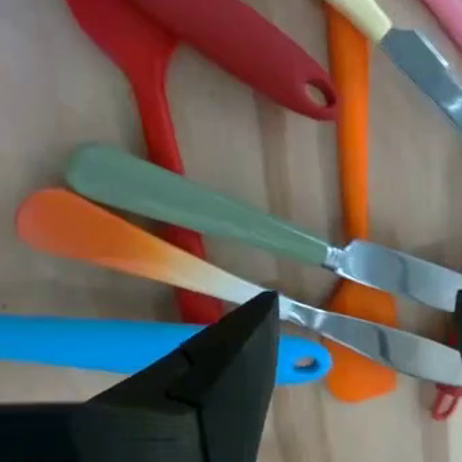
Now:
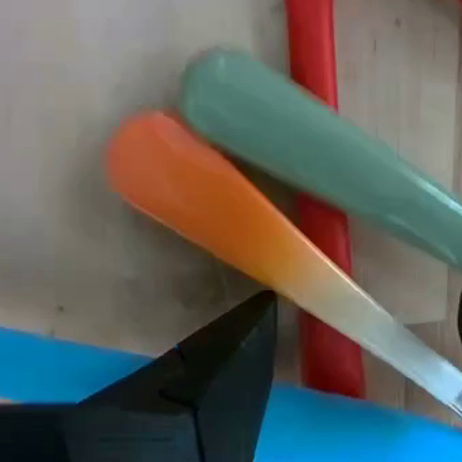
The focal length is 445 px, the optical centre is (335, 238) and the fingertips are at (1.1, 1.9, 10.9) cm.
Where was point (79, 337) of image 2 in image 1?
[23, 312]
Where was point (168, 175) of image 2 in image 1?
[63, 226]
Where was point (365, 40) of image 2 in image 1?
[192, 109]
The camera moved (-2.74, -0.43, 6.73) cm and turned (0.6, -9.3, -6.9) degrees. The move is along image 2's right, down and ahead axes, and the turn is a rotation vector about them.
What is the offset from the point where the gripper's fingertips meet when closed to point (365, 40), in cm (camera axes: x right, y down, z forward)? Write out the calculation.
In image 1: (192, 109)
Lens distortion: small
Without the rotation = (192, 109) rotated by (-0.6, 9.3, 6.9) degrees = (284, 107)
Disparity in x = 284 - 365 = -81 px
Pixels from centre = 284 - 335 = -51 px
Depth = (focal length × move right - pixels from centre × move ahead) / disparity = (445 × (-2.74) - (-51) × 6.73) / (-81) = (-1219.3 - (-343.23)) / (-81) = -876.07 / (-81) = 10.8 cm
Right of the camera = (x - centre x) × depth / focal length = (365 - 335) × 10.8 / 445 = 0.7 cm
Down from the camera = (y - centre y) × depth / focal length = (40 - 238) × 10.8 / 445 = -4.8 cm
From the fingertips = (right, down, depth) - fingertips = (0.7, -4.8, 10.8) - (1.1, 1.9, 10.9) = (-0.4, -6.7, -0.1) cm
Would closing now pinch that exact spot? no
